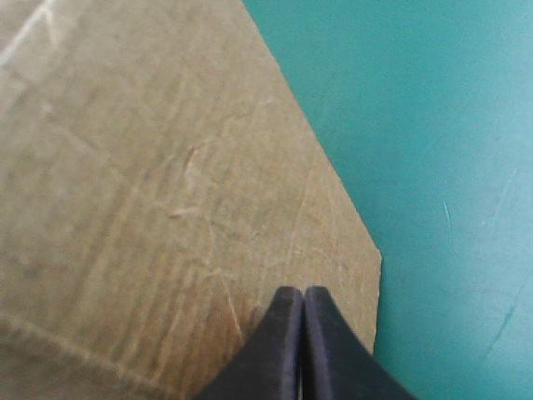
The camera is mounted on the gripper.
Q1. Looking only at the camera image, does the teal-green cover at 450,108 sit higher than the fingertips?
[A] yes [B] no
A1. [A] yes

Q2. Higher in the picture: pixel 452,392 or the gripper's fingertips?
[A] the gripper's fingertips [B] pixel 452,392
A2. [A] the gripper's fingertips

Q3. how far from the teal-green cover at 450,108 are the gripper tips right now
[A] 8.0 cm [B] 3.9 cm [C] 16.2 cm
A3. [C] 16.2 cm

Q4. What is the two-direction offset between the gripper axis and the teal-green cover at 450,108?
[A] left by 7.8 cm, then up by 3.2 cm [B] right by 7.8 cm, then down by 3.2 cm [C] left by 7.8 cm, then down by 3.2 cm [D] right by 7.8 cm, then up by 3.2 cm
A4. [D] right by 7.8 cm, then up by 3.2 cm

